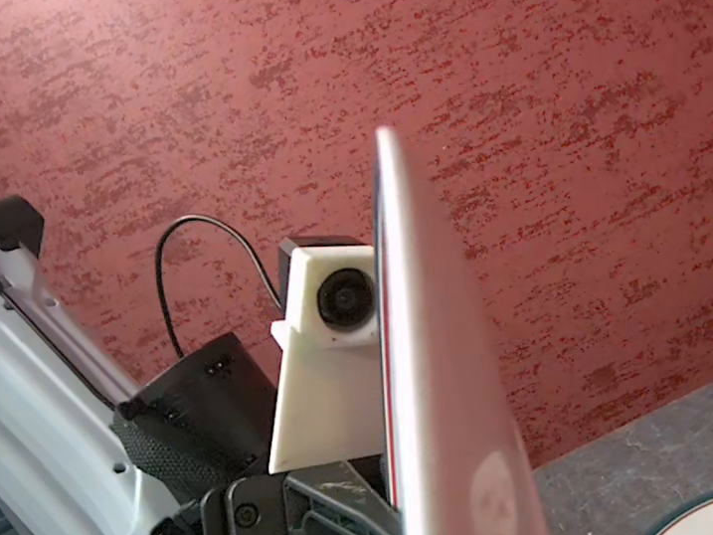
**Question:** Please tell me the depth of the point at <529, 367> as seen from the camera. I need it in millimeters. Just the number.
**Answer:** 730

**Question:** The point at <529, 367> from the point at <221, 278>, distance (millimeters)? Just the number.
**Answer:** 336

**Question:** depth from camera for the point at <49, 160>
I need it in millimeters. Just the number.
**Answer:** 752

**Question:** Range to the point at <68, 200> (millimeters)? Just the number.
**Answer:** 755

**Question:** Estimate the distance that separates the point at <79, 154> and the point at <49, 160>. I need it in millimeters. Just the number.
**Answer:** 28

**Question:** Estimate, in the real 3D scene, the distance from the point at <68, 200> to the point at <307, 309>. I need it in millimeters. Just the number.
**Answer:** 573

